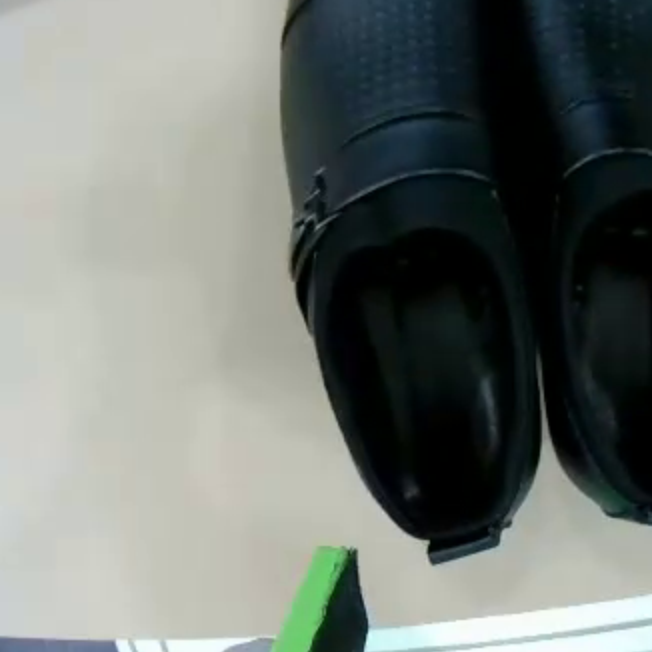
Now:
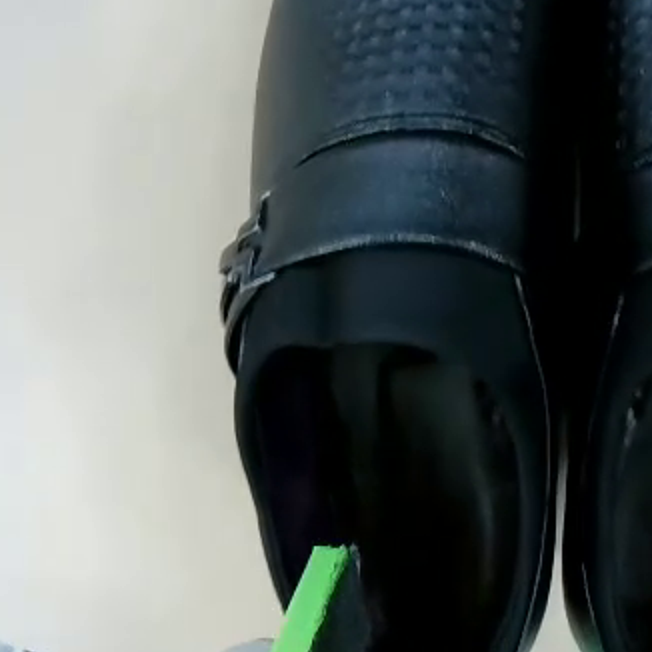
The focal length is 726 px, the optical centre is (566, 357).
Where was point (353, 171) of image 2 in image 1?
[381, 143]
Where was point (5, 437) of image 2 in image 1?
[72, 436]
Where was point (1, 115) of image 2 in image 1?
[51, 165]
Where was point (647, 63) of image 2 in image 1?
[552, 58]
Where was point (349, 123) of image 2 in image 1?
[371, 117]
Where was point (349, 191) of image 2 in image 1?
[382, 154]
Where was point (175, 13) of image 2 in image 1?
[197, 70]
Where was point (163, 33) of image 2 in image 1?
[189, 86]
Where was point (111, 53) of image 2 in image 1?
[146, 106]
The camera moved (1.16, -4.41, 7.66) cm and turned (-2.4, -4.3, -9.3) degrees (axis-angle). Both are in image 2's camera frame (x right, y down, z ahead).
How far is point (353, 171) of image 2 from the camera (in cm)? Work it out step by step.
Match in image 1: (381, 143)
Lens distortion: too large to triangulate
Depth ≈ 12.6 cm
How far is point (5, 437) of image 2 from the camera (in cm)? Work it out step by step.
Match in image 1: (72, 436)
Lens distortion: too large to triangulate
Depth ≈ 23.0 cm
